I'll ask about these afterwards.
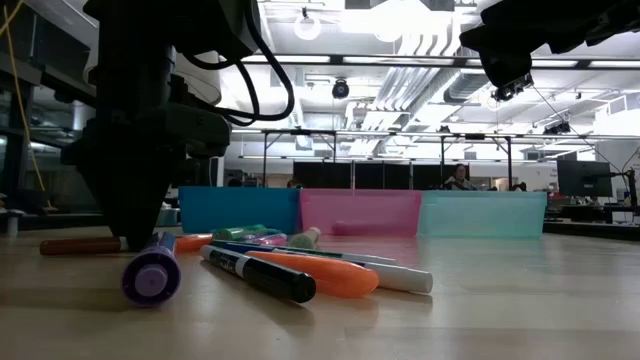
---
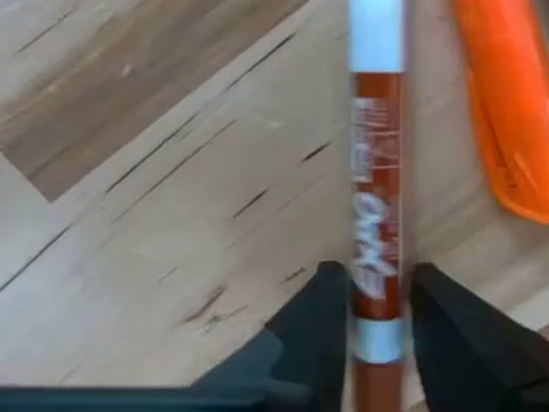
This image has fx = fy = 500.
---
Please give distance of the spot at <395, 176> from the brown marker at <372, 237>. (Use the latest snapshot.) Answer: 1.2cm
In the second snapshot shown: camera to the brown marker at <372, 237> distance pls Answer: 8.5cm
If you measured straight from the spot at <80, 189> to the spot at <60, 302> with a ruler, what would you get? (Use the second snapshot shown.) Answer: 2.5cm
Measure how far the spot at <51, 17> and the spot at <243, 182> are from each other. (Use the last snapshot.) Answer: 3.9cm
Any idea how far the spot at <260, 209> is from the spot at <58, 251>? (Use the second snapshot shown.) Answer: 3.9cm
